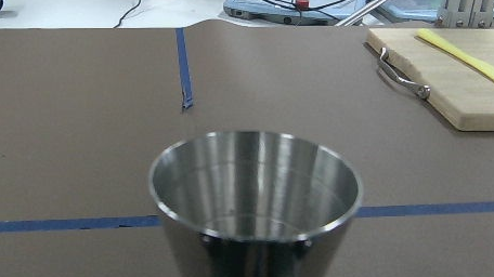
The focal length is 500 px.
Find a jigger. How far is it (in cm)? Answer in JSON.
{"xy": [257, 206], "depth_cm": 20.8}
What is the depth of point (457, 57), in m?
0.54
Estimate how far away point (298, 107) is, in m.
0.47
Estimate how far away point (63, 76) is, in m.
0.53
